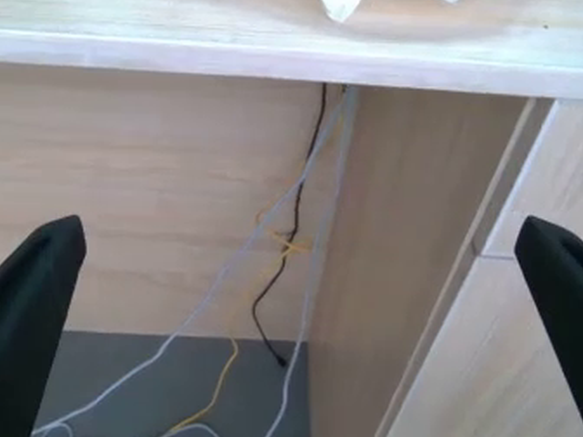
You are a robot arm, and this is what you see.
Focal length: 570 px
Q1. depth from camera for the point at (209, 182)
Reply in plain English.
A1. Roughly 100.0 centimeters.

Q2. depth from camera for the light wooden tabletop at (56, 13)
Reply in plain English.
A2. Roughly 31.7 centimeters.

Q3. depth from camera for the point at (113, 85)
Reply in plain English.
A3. Roughly 88.0 centimeters.

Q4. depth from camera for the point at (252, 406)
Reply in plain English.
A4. Roughly 117.9 centimeters.

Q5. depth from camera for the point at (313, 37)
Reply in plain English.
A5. Roughly 31.8 centimeters.

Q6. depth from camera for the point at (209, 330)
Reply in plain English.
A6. Roughly 128.0 centimeters.

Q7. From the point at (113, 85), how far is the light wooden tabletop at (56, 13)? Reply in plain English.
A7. Close to 58.8 centimeters.

